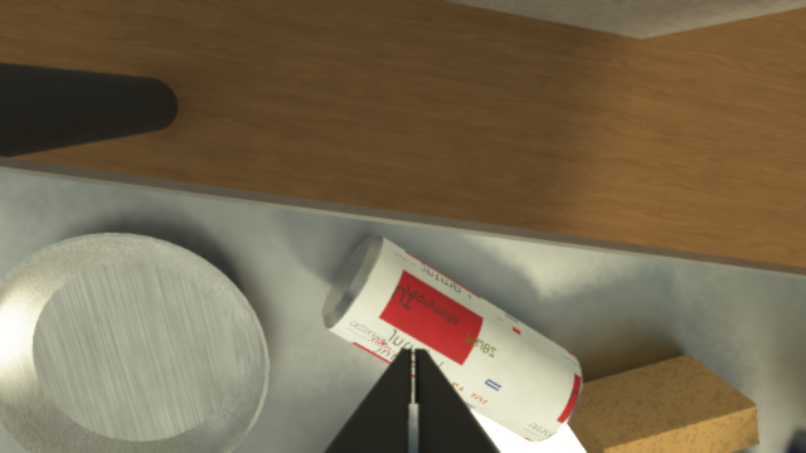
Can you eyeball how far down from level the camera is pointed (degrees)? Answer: 75°.
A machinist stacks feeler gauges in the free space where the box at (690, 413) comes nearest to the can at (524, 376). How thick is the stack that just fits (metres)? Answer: 0.019 metres.
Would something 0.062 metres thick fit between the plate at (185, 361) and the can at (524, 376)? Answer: No.
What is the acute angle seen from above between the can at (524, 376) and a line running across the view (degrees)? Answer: 34°.
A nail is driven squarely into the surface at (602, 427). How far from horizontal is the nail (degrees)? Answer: 0°.
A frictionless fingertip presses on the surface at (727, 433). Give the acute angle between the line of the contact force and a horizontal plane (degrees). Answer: 90°.
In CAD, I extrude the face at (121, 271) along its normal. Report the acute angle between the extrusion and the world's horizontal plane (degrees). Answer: 90°.
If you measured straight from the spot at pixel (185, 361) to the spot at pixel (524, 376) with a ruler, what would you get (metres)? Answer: 0.180 metres.
